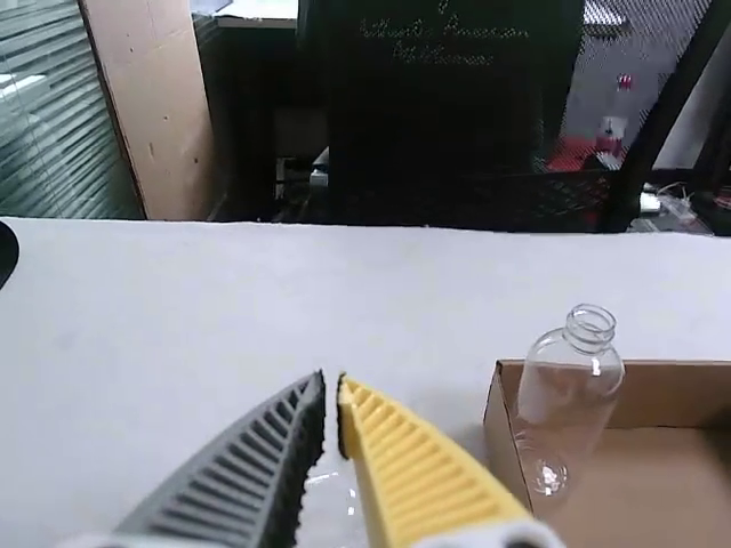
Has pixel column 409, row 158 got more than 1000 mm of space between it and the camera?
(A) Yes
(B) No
B
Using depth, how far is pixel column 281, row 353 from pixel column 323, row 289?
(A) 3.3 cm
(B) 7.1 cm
B
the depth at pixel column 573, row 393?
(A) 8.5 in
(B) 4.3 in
A
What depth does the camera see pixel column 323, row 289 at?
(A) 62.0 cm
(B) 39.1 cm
B
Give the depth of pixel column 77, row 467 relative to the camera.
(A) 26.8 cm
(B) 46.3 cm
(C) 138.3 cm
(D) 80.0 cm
A
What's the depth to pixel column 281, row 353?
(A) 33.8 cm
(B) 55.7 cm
A
